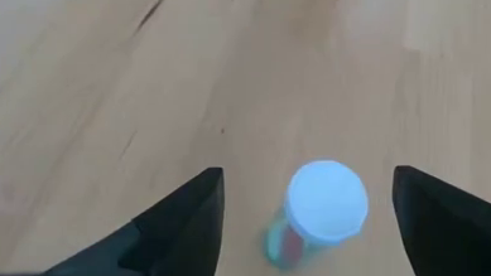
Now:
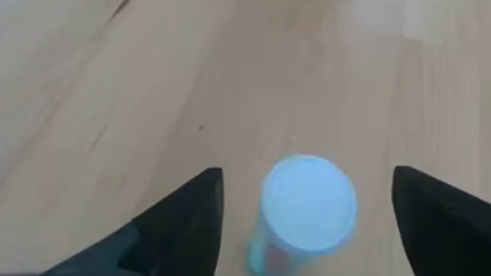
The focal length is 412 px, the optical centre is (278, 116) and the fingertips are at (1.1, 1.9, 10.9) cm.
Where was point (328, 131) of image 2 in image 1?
[336, 134]
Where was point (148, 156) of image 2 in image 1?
[175, 157]
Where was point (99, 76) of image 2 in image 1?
[129, 82]
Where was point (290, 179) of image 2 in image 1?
[313, 181]
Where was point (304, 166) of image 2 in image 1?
[323, 168]
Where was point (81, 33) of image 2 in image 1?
[111, 42]
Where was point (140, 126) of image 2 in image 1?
[167, 129]
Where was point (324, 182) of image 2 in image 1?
[341, 184]
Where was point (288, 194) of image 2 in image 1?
[311, 194]
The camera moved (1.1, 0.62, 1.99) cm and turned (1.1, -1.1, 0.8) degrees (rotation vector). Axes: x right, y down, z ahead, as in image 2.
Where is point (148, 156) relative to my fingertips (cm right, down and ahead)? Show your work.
Match in image 1: (175, 157)
Lens distortion: small
With the camera's turn undone = (175, 157) rotated by (-1.1, 1.1, -0.8) degrees = (184, 166)
Parallax in x = 184 − 148 = 36 px
Pixels from centre = 184 − 278 = -94 px
Depth = (focal length × move right − pixels from centre × move ahead) ÷ parallax = (412 × 1.1 − (-94) × 1.99) ÷ 36 = (453.2 − (-187.06)) ÷ 36 = 640.26 ÷ 36 = 17.8 cm
Right of the camera = (x − centre x) × depth ÷ focal length = (148 − 278) × 17.8 ÷ 412 = -5.6 cm
Down from the camera = (y − centre y) × depth ÷ focal length = (156 − 116) × 17.8 ÷ 412 = 1.7 cm
Offset = (right, down, depth) − fingertips = (-5.6, 1.7, 17.8) − (1.1, 1.9, 10.9) = (-6.7, -0.2, 6.9) cm
Would closing now pinch that exact spot? no
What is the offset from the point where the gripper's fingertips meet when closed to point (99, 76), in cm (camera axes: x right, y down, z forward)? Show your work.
Match in image 1: (129, 82)
Lens distortion: small
With the camera's turn undone = (129, 82) rotated by (-1.1, 1.1, -0.8) degrees = (138, 92)
Parallax in x = 138 − 99 = 39 px
Pixels from centre = 138 − 278 = -140 px
Depth = (focal length × move right − pixels from centre × move ahead) ÷ parallax = (412 × 1.1 − (-140) × 1.99) ÷ 39 = (453.2 − (-278.6)) ÷ 39 = 731.8 ÷ 39 = 18.8 cm
Right of the camera = (x − centre x) × depth ÷ focal length = (99 − 278) × 18.8 ÷ 412 = -8.2 cm
Down from the camera = (y − centre y) × depth ÷ focal length = (76 − 116) × 18.8 ÷ 412 = -1.8 cm
Offset = (right, down, depth) − fingertips = (-8.2, -1.8, 18.8) − (1.1, 1.9, 10.9) = (-9.3, -3.7, 7.9) cm
Would closing now pinch that exact spot? no
